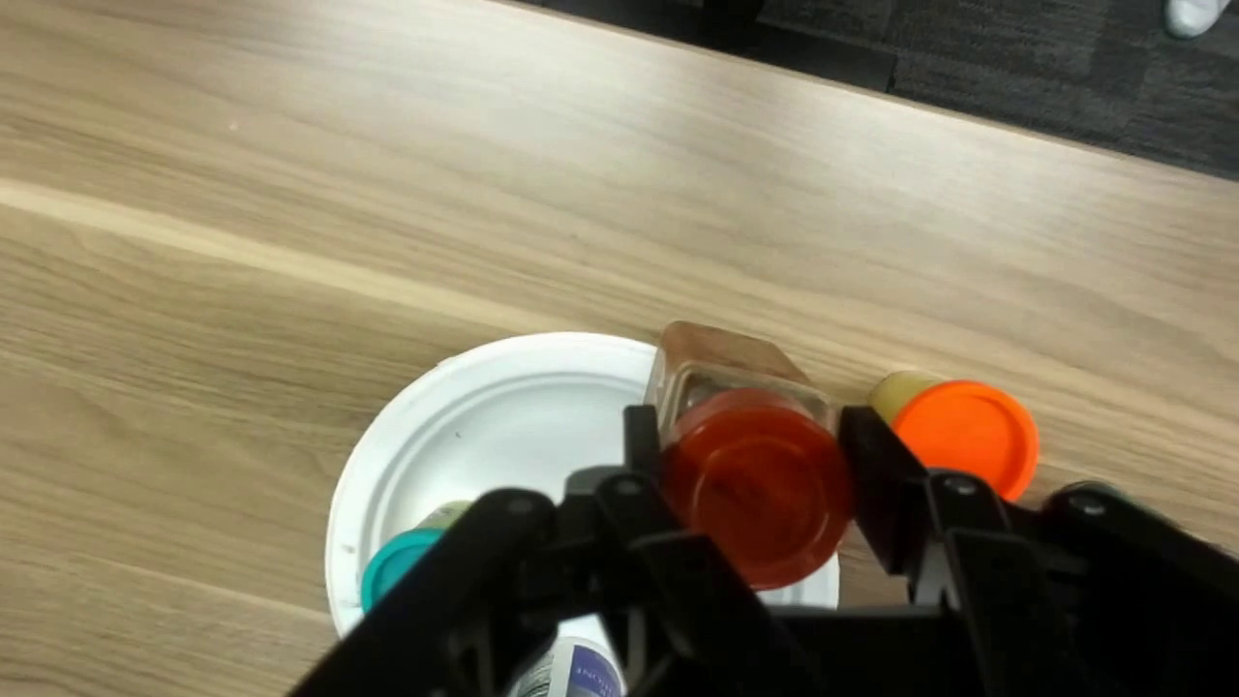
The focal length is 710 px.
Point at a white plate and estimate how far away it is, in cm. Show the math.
Pixel: (505, 419)
Edges: (326, 539), (642, 343)
Size in the image = sqrt((642 - 326)**2 + (539 - 343)**2) = 372 px
Physical size ~ 16.0 cm
Depth = focal length * physical size / size in the image = 710 * 16.0 / 372 = 30.5 cm
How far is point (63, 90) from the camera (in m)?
0.29
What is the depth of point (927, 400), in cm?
25.1
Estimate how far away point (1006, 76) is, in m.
1.31
